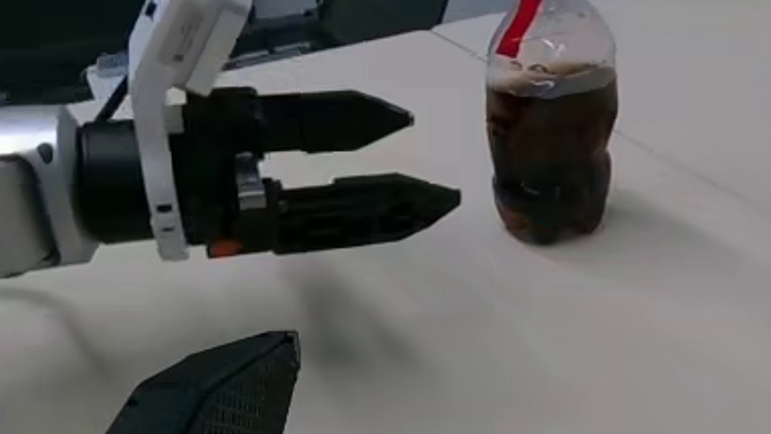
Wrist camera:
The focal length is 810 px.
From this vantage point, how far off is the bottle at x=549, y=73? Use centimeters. 36.7 cm or so.
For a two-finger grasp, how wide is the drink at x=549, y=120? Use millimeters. Best guess: 56 mm.
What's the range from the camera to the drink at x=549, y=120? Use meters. 0.375 m.
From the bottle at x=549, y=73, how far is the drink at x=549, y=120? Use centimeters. Close to 2.1 cm.
